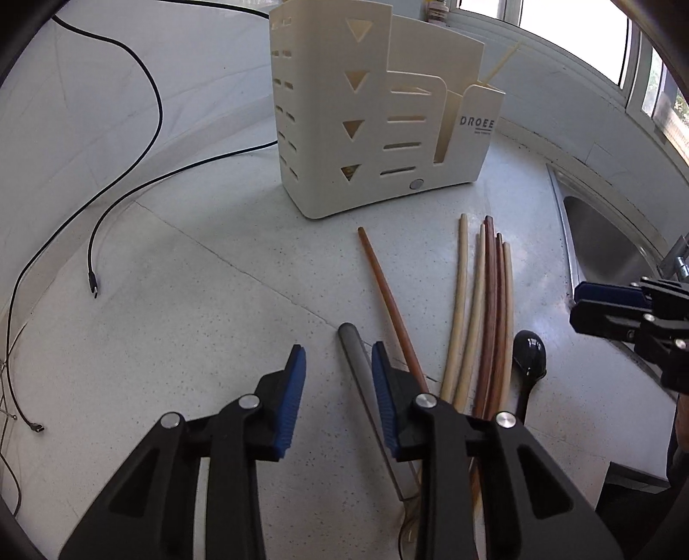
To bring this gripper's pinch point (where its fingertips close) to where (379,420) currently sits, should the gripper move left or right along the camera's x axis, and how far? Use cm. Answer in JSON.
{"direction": "right", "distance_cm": 2.1}

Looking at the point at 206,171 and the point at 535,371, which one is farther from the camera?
the point at 206,171

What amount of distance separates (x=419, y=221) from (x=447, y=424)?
7.37 inches

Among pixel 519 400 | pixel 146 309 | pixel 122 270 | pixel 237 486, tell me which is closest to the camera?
pixel 237 486

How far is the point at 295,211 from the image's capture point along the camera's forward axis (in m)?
0.222

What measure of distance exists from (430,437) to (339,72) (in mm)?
181

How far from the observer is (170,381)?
0.437 ft

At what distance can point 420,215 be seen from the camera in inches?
8.86

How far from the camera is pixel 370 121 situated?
15.5 centimetres

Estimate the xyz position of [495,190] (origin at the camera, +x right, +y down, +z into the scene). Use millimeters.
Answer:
(190, -121, 267)

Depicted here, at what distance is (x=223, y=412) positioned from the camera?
72 millimetres

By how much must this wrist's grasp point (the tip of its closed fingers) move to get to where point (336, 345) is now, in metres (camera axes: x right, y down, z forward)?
(-0.002, -0.002, 0.023)

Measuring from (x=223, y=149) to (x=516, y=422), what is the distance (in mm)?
402

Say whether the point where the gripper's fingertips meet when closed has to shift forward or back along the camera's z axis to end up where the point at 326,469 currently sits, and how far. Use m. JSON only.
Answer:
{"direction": "back", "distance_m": 0.018}

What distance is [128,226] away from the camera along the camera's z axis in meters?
0.217

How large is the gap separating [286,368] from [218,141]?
1.229 ft

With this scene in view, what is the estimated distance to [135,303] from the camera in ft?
0.536

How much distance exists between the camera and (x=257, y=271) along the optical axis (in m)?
0.184

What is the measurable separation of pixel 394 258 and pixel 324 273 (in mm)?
54

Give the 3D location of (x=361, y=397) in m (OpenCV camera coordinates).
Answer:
(0.012, 0.059, 0.135)

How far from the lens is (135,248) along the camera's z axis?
19.8 centimetres

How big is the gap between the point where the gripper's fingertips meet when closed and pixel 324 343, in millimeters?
25

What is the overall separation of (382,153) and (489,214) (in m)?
0.137

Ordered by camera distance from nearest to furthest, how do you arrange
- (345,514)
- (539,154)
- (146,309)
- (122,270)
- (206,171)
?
(345,514), (146,309), (122,270), (206,171), (539,154)

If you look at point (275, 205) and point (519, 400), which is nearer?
point (519, 400)

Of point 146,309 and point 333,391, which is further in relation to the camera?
point 146,309

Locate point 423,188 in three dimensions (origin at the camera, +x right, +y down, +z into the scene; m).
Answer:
(0.081, -0.098, 0.235)
